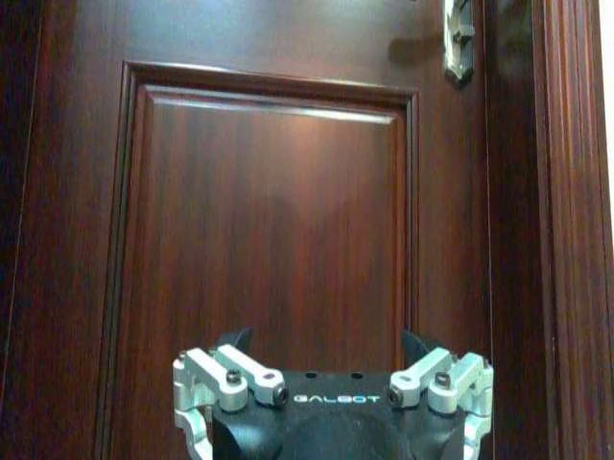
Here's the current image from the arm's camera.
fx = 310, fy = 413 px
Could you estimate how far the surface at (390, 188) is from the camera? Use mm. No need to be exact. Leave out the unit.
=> 486
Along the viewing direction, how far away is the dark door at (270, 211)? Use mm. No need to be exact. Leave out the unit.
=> 464
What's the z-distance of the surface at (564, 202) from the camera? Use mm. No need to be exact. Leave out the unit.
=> 386
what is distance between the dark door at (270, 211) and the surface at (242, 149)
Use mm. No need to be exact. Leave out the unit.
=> 81
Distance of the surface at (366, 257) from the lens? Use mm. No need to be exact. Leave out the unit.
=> 473
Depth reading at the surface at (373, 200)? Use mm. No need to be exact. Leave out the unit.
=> 482
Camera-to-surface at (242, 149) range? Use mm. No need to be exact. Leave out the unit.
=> 468
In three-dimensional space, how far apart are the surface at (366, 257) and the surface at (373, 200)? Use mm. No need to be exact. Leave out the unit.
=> 66
